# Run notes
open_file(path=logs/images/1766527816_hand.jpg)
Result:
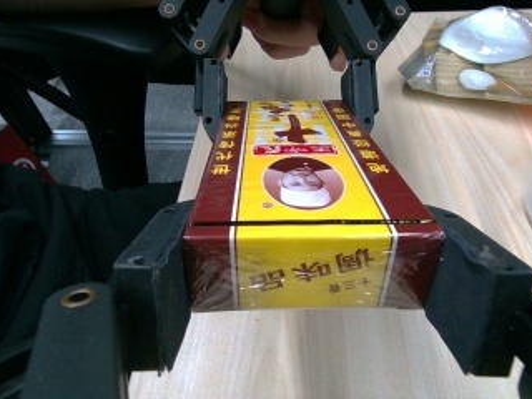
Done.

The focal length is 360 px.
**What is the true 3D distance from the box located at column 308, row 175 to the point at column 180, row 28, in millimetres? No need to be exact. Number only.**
119

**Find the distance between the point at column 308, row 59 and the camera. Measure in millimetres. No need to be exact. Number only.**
370

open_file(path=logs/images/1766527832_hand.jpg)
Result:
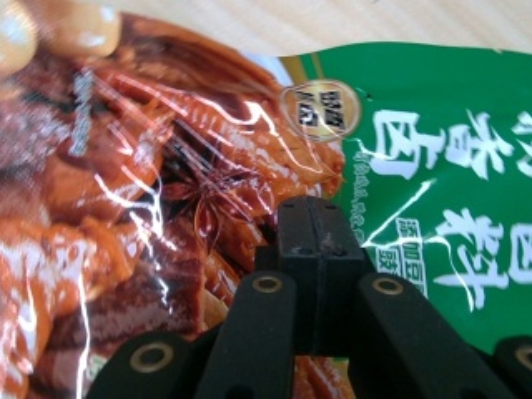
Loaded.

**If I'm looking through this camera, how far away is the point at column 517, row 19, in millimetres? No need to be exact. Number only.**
160

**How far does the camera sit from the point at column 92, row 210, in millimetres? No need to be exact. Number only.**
98

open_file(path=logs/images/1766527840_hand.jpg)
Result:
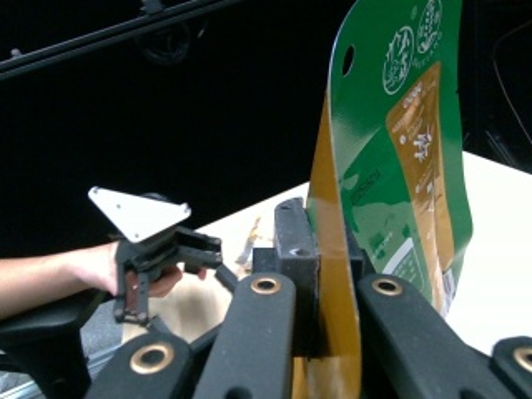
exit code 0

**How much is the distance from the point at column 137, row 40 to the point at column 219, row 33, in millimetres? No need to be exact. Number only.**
234

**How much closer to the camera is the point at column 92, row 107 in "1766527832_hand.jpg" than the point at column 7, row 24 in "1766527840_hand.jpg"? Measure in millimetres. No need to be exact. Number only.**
811

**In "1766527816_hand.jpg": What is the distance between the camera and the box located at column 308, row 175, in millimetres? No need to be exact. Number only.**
98

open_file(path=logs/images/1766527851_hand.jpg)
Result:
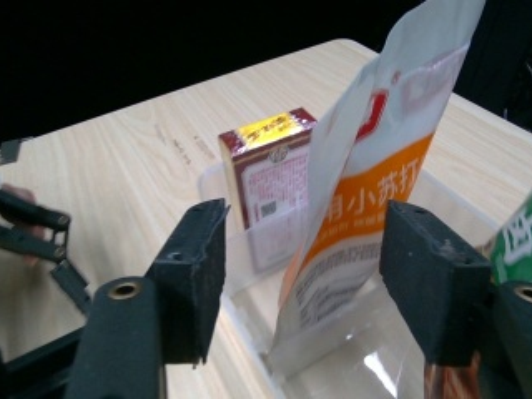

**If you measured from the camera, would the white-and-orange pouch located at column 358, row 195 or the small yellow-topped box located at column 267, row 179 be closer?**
white-and-orange pouch

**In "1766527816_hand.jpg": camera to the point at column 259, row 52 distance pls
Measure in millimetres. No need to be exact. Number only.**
383

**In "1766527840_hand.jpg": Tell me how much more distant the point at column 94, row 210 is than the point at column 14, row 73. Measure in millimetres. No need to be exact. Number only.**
214

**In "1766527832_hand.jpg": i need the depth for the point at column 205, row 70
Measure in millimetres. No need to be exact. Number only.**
115

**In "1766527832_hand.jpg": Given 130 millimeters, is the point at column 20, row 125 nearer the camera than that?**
yes

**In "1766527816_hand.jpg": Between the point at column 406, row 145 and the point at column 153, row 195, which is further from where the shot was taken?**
point at column 153, row 195

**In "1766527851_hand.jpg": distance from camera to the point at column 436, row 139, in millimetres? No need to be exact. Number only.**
399

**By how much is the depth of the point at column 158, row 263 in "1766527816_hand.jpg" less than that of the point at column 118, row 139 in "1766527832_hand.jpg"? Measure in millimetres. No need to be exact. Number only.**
38

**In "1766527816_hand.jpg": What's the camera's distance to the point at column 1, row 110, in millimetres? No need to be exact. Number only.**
1161

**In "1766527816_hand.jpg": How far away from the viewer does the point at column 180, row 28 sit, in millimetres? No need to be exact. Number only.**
174

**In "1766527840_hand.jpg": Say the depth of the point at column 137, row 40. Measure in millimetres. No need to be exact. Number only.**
991

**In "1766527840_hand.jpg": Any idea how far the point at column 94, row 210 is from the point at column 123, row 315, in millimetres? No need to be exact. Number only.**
909

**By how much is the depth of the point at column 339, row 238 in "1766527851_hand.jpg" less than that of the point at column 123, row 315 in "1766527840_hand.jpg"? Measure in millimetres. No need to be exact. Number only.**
181

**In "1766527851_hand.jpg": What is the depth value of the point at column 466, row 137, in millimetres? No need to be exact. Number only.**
397

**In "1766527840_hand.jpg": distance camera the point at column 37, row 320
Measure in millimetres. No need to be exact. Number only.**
459

